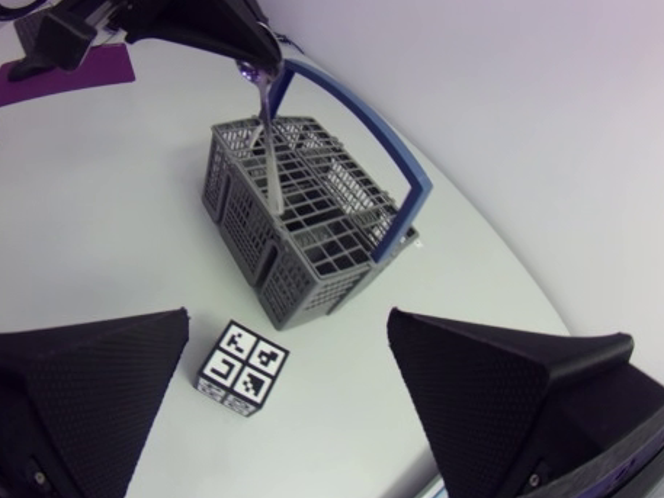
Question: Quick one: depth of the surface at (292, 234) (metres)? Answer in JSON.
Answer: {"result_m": 0.28}

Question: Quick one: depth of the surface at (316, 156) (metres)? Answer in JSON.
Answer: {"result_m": 0.36}

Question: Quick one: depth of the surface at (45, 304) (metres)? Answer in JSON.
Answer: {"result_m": 0.25}

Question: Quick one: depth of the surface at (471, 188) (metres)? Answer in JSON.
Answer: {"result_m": 0.71}

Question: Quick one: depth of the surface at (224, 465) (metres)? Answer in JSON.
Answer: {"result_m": 0.24}

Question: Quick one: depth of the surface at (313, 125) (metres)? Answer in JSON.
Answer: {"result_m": 0.41}

